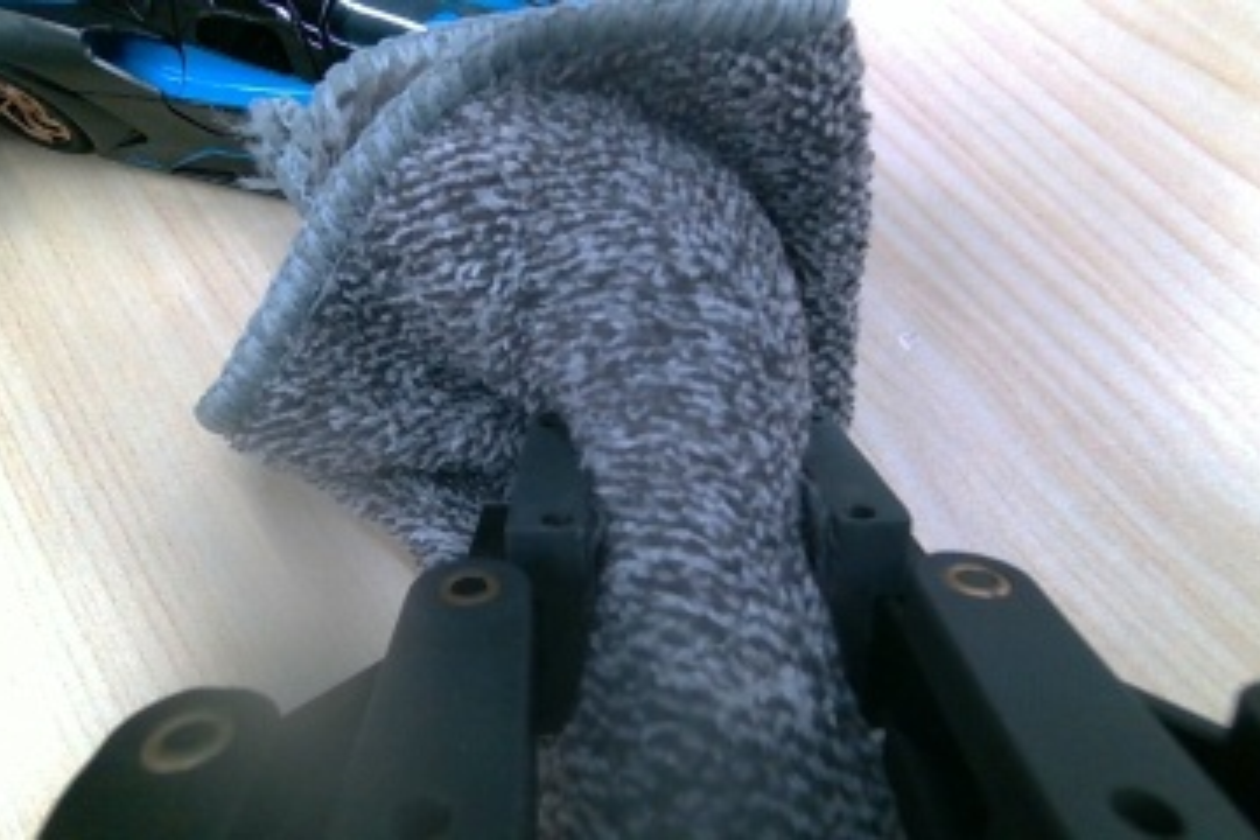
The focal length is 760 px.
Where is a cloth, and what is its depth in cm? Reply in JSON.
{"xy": [621, 299], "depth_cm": 8.1}
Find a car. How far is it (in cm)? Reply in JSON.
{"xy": [131, 68], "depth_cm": 11.8}
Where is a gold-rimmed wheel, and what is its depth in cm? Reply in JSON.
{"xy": [8, 103], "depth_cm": 13.2}
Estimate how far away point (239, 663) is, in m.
0.11
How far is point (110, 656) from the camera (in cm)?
11.0
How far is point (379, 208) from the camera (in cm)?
8.0
